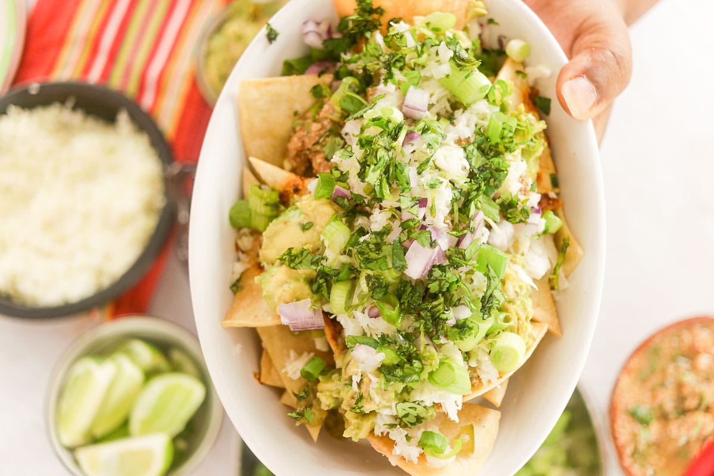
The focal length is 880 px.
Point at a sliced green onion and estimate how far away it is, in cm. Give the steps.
Location: (466, 84)
Opposite edges: (441, 78), (488, 91)
Span in the image = √((488 − 441)² + (91 − 78)²) = 49 px
Real span ≈ 2.0 cm
Distance = focal length × real span ÷ span in the image = 880 × 2.0 ÷ 49 = 35.9 cm
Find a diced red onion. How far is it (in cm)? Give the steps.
Location: (300, 315)
Opposite edges: (278, 310), (324, 321)
Span in the image = √((324 − 278)² + (321 − 310)²) = 47 px
Real span ≈ 1.9 cm
Distance = focal length × real span ÷ span in the image = 880 × 1.9 ÷ 47 = 35.6 cm
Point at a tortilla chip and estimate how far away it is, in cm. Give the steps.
Location: (284, 357)
Opposite edges: (278, 325), (315, 440)
Span in the image = √((315 − 278)² + (440 − 325)²) = 121 px
Real span ≈ 5.2 cm
Distance = focal length × real span ÷ span in the image = 880 × 5.2 ÷ 121 = 37.8 cm
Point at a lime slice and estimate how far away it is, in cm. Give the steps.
Location: (82, 399)
Opposite edges: (65, 445), (97, 358)
Span in the image = √((97 − 65)² + (445 − 358)²) = 93 px
Real span ≈ 5.0 cm
Distance = focal length × real span ÷ span in the image = 880 × 5.0 ÷ 93 = 47.3 cm
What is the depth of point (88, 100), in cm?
48.6
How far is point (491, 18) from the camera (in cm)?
38.8
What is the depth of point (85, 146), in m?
0.496
